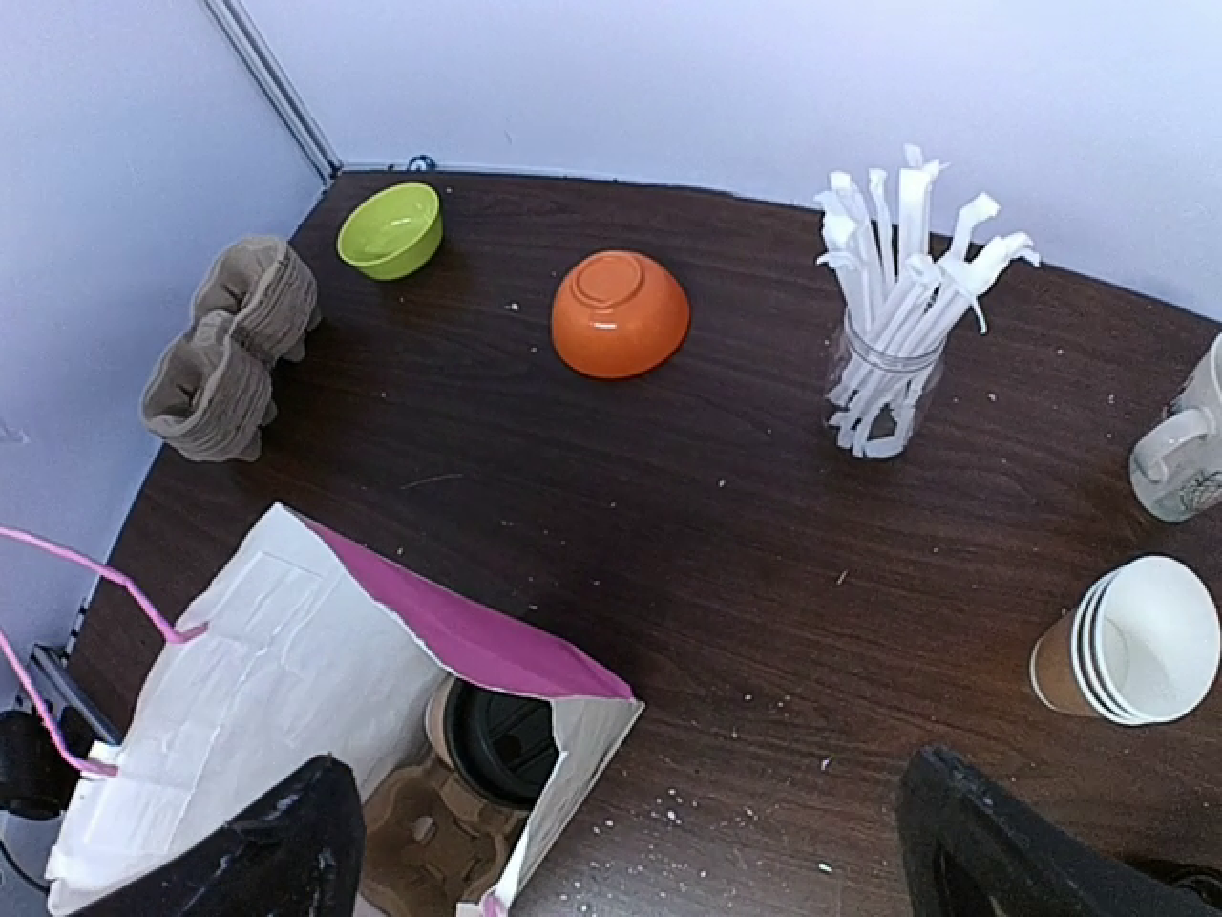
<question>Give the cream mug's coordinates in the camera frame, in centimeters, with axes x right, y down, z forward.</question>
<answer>38.1, 1.4, 33.7</answer>
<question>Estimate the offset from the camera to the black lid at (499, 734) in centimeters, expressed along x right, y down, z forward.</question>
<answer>-5.7, 13.3, 28.4</answer>
